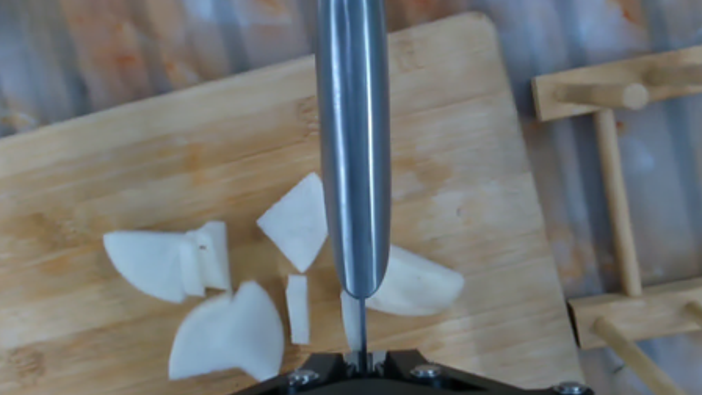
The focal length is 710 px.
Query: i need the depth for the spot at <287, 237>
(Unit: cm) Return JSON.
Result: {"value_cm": 33.2}
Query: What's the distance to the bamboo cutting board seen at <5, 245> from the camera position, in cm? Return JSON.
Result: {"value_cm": 34.5}
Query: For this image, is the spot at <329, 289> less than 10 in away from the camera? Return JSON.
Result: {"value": false}
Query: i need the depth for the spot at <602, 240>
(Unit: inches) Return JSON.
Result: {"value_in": 13.7}
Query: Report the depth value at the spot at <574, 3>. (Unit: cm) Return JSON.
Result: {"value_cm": 33.6}
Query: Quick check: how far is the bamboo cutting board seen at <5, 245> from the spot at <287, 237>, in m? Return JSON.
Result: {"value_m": 0.136}
